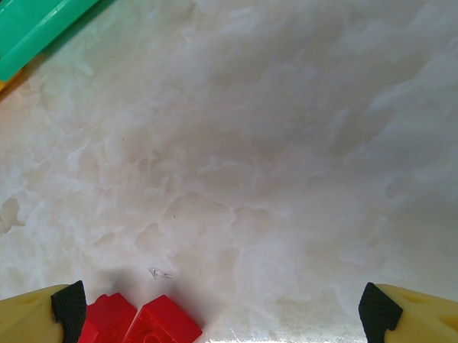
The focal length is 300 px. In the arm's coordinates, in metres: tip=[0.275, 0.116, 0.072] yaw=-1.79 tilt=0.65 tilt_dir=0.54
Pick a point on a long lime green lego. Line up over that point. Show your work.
Long lime green lego: pixel (14, 30)
Spot straight below the gripper: (280, 258)
Gap right in the picture ≈ -0.148 m
Gap up in the picture ≈ 0.131 m
Picture right, in the arm's axes = (cos(yaw), sin(yaw)) = (cos(-1.79), sin(-1.79)) = (-0.217, -0.976)
Picture up, in the arm's axes = (-sin(yaw), cos(yaw)) = (0.976, -0.217)
Move = gap right × picture right + gap up × picture up = -0.148 × (-0.217, -0.976) + 0.131 × (0.976, -0.217) = (0.160, 0.116) m
Target = tip + move = (0.275, 0.116) + (0.160, 0.116) = (0.435, 0.232) m
Distance to move = √(0.160² + 0.116²) = 0.198 m
Lined up already (within 0.02 m)? 0.198 ≥ 0.02, so no
